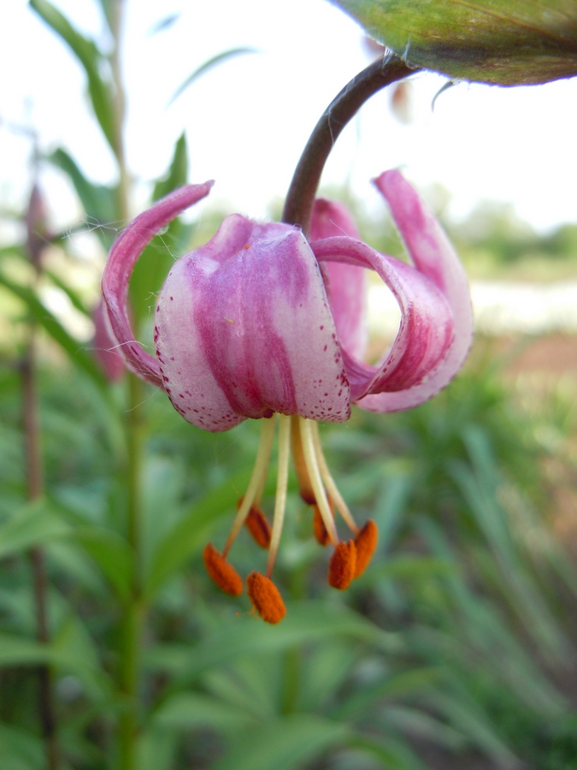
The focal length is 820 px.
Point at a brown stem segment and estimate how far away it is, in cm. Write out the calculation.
Position in the image: (332, 131)
Edge pixels: (281, 218), (389, 54)
Size in pixels = √((389 - 281)² + (218 - 54)²) = 196 px
Actual size ≈ 2.1 cm
Distance = focal length × actual size / size in pixels = 820 × 2.1 / 196 = 8.8 cm
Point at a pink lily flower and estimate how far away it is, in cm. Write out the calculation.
Position in the image: (294, 349)
Edge pixels: (256, 609), (318, 202)
Size in pixels = √((318 - 256)² + (609 - 202)²) = 412 px
Actual size ≈ 4.5 cm
Distance = focal length × actual size / size in pixels = 820 × 4.5 / 412 = 9.0 cm
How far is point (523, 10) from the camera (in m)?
0.08
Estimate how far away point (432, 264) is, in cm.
10.0
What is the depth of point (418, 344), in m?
0.09
